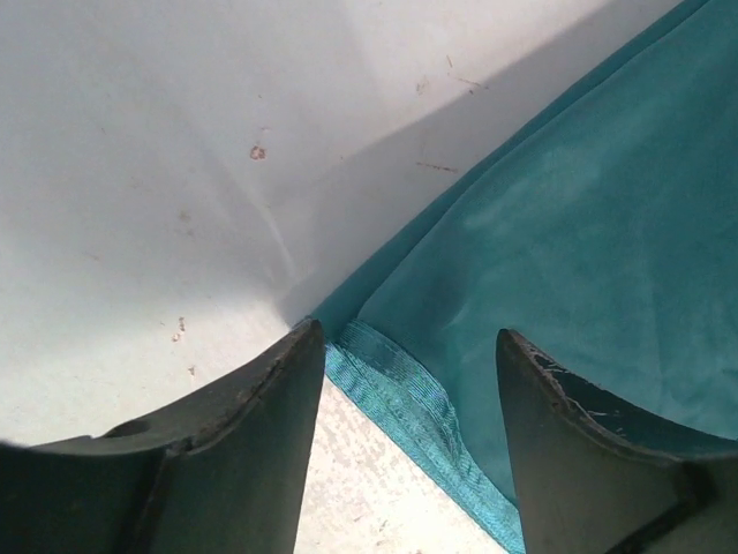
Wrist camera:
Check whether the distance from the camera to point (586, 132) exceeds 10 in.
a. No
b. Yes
a
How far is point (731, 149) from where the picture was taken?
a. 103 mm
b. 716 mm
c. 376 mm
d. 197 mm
d
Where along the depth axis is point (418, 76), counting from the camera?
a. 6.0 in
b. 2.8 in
a
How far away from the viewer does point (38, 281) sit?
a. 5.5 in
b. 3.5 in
a
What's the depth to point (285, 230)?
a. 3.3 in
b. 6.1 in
b
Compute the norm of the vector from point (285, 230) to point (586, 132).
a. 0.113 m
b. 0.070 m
a
